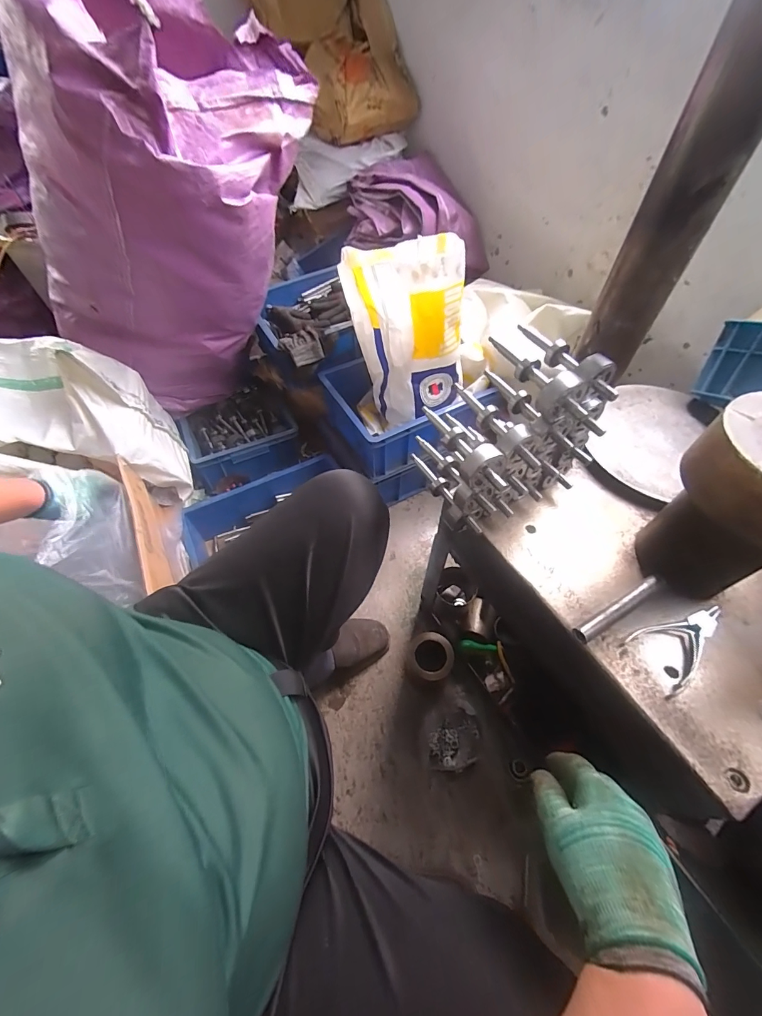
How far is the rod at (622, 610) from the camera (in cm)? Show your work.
Opposite edges: (577, 638), (659, 581)
Physical size across the view: about 12.1 cm
Size in the image = sqrt((659 - 577)^2 + (638 - 581)^2) = 100 px
Focal length: about 390 px
Distance = focal length * physical size / size in the image = 390 * 12.1 / 100 = 47.2 cm
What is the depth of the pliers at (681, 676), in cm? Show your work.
Opposite edges: (718, 605), (667, 697)
Physical size across the view: about 12.4 cm
Size in the image = sqrt((718 - 667)^2 + (697 - 605)^2) = 105 px
Distance = focal length * physical size / size in the image = 390 * 12.4 / 105 = 46.1 cm
